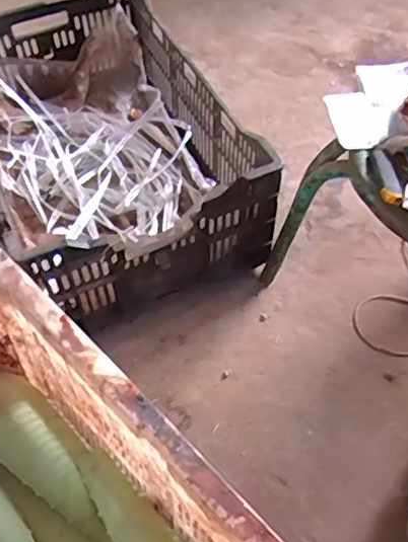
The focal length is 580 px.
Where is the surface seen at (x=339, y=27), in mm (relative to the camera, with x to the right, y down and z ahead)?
(352, -631, 1531)

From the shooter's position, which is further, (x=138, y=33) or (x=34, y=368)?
(x=138, y=33)

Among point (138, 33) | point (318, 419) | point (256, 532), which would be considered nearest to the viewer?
point (256, 532)

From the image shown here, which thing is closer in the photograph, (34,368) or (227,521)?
(227,521)

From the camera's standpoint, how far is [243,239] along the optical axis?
3.073 feet

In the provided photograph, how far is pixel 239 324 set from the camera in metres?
0.969

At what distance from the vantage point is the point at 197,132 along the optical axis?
42.95 inches

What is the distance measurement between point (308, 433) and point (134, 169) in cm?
58.4

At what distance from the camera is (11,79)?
3.841ft

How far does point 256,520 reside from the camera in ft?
1.439

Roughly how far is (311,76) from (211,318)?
2.379 feet

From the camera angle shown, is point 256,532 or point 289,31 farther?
point 289,31

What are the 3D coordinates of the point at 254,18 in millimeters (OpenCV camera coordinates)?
(136, -682, 1598)

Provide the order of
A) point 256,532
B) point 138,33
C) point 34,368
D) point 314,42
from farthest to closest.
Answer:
point 314,42, point 138,33, point 34,368, point 256,532

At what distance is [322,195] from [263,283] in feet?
0.823

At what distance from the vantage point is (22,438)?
2.191ft

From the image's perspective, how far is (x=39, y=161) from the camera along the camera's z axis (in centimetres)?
111.5

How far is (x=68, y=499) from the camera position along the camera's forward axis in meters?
0.644

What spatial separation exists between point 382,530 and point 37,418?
1.580 ft

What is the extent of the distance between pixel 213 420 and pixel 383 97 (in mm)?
512

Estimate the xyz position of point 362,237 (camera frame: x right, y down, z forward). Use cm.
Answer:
(28.8, -6.0, 105.3)

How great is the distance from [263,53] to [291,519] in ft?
3.708

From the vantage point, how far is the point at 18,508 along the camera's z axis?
0.670 meters
